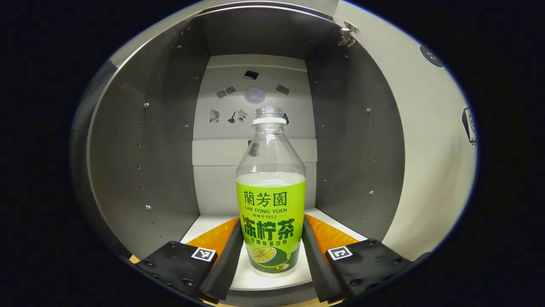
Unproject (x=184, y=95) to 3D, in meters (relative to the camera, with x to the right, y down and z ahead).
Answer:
(-0.209, -0.161, 0.246)

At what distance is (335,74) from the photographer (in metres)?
0.250

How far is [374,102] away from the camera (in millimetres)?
165

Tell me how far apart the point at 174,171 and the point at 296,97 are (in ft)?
1.325

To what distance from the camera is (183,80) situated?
224 millimetres

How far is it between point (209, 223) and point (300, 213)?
281mm

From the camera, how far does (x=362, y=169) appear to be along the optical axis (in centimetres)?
20.9

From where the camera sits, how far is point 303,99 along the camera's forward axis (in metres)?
0.392

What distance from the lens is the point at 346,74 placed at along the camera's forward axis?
0.213m

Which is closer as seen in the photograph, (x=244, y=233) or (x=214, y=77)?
(x=244, y=233)

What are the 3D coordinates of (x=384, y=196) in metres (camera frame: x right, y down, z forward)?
(0.180, 0.075, 0.151)

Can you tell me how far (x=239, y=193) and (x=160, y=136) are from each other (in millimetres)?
200

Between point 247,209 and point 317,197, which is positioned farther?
point 317,197

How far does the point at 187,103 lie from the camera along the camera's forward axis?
27.3 centimetres

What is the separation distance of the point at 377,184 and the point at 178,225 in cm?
38.6

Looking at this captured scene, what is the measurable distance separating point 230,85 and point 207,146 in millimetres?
217

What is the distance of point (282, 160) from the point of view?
108 millimetres

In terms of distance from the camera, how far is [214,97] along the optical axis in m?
0.339

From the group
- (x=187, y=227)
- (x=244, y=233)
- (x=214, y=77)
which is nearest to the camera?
(x=244, y=233)

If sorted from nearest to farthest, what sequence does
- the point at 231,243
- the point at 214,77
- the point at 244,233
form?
the point at 231,243 → the point at 244,233 → the point at 214,77

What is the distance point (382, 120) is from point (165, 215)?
0.410 m

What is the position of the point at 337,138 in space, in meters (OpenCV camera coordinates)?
(0.150, -0.042, 0.285)

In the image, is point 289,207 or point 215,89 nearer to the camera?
point 289,207
